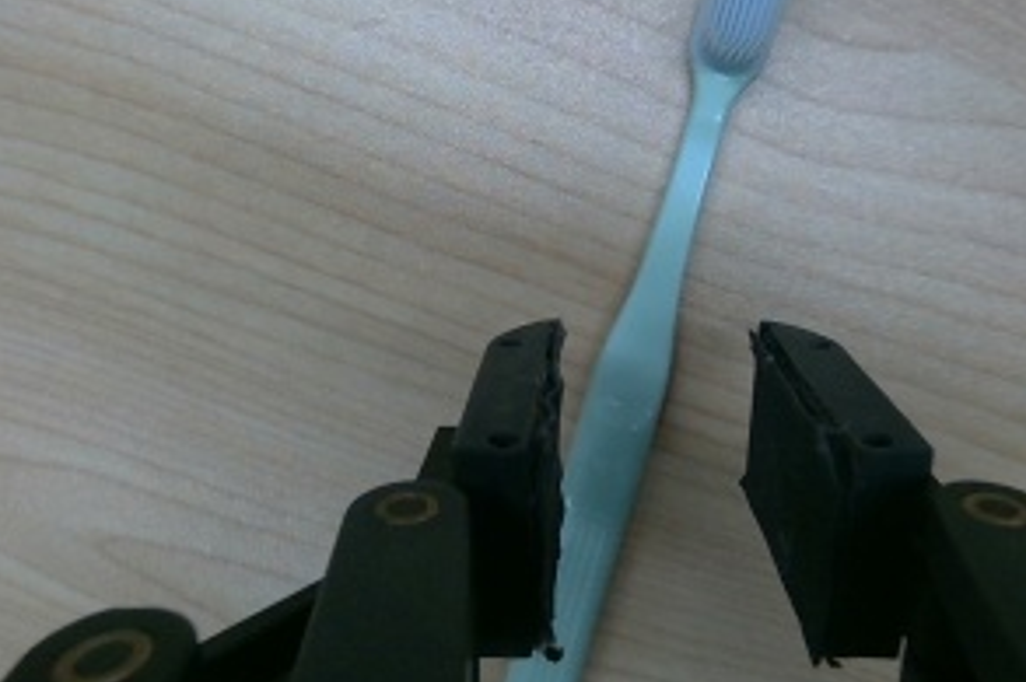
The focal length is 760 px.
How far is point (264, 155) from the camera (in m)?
0.126
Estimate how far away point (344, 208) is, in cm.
12.8
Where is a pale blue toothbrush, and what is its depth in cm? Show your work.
Position in the image: (677, 232)
Edge pixels: (613, 326), (673, 344)
Apparent size = √((673 − 613)² + (344 − 326)²) = 63 px
Physical size ≈ 1.1 cm
Depth = focal length × physical size / apparent size = 760 × 1.1 / 63 = 13.3 cm
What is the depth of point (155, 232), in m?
0.129
